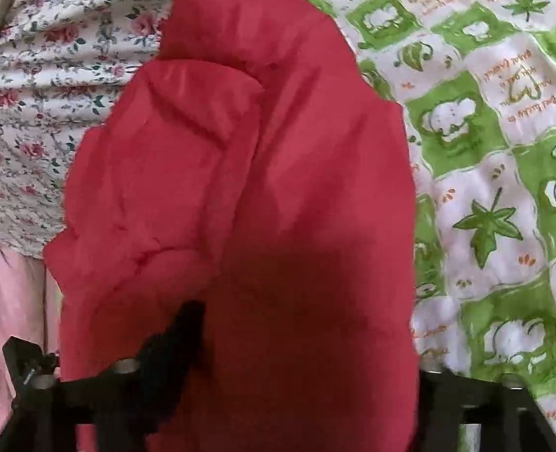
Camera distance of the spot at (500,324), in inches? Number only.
3.2
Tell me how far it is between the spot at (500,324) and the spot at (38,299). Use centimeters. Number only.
101.3
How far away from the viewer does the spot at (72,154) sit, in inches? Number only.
14.8
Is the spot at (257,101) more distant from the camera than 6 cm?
yes
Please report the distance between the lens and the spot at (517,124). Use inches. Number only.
3.4
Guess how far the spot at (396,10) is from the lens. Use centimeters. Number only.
14.1
